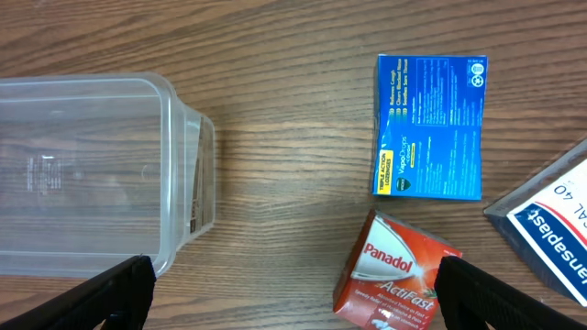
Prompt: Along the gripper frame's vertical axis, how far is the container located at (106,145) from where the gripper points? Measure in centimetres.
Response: 3.8 centimetres down

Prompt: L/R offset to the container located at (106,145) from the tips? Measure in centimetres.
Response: 19.0 centimetres to the left

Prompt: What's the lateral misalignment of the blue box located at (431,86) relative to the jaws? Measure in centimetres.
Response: 10.8 centimetres to the right

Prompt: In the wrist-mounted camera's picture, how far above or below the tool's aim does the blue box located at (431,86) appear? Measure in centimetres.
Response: 3.0 centimetres up

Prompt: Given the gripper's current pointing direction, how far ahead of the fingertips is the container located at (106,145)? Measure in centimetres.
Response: 21.1 centimetres

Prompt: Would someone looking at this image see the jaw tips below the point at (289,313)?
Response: no

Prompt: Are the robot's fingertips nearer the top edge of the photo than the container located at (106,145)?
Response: no

